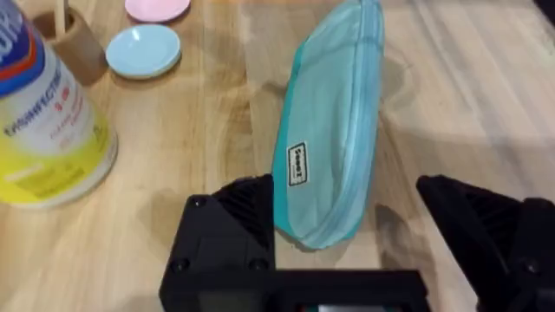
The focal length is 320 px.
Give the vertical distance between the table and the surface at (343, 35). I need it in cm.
8.7
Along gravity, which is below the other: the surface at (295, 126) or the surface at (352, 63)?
surface at (295, 126)
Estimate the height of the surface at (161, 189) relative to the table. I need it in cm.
0.0
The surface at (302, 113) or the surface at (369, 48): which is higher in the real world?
surface at (369, 48)
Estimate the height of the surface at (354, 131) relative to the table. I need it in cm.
9.6
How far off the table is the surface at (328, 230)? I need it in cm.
5.8
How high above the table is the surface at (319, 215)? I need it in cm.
5.8
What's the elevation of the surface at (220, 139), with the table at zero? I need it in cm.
0.0
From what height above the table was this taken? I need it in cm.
25.8
